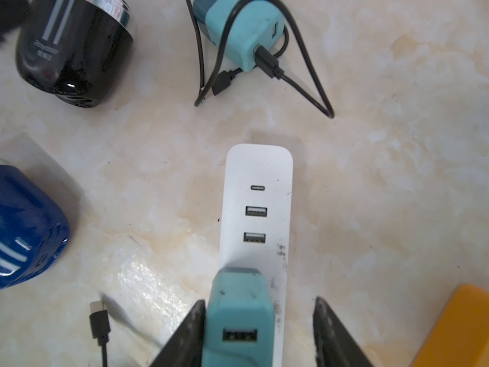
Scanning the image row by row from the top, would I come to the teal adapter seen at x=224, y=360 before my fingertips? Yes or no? No.
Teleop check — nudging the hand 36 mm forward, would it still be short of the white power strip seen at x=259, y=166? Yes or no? yes
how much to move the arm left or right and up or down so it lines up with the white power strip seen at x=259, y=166 To point right at the white power strip seen at x=259, y=166, I need to shift 1 mm left and 41 mm up.
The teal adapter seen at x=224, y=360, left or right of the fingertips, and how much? The off-center distance of the teal adapter seen at x=224, y=360 from the gripper centerline is 12 mm left.
